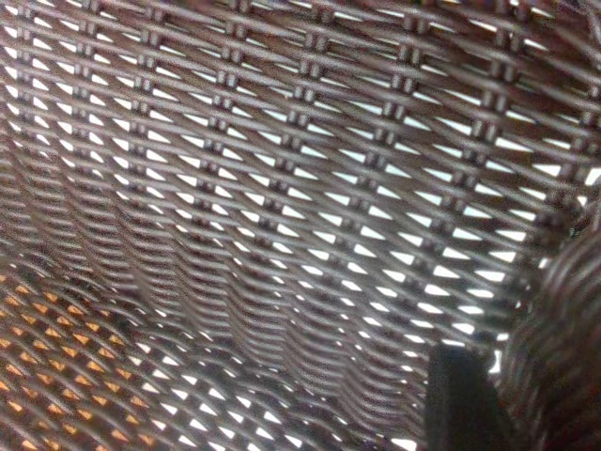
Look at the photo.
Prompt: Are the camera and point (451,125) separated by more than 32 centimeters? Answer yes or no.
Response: No

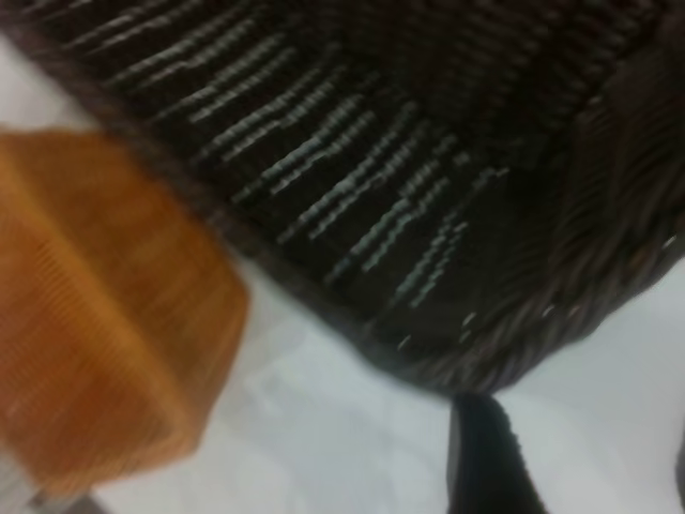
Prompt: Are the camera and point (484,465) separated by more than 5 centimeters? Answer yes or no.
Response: Yes

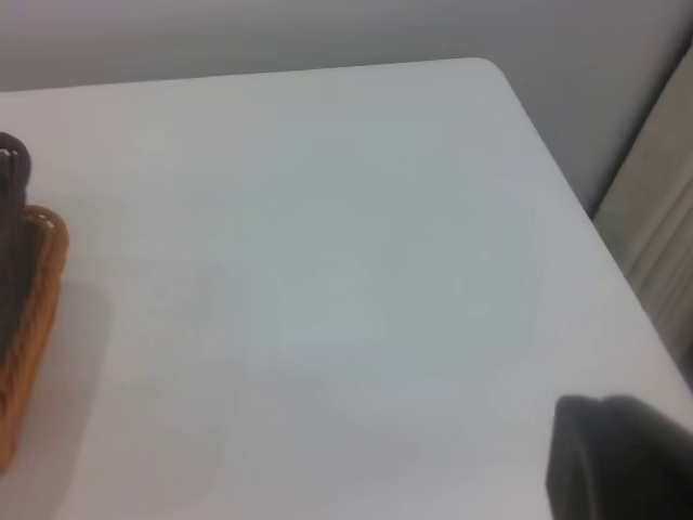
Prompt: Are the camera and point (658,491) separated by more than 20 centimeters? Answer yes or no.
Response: No

